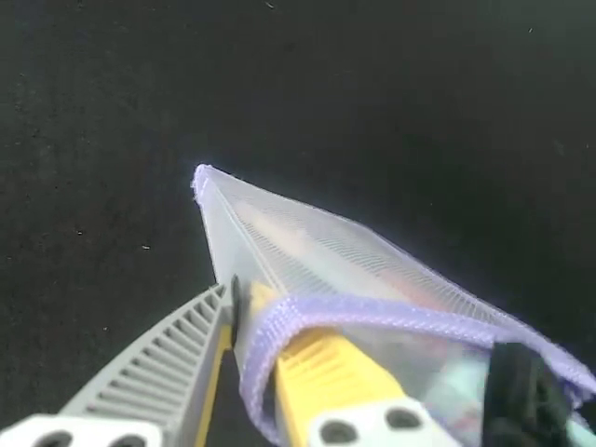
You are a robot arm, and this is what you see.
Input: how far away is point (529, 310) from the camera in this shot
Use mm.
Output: approximately 336 millimetres
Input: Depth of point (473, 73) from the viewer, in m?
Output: approximately 0.360 metres
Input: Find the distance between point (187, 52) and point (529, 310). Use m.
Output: approximately 0.336 metres
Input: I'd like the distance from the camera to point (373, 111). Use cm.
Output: approximately 34.3 centimetres
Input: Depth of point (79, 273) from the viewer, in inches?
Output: approximately 11.5 inches
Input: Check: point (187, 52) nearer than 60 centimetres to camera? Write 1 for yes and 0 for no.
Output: 1
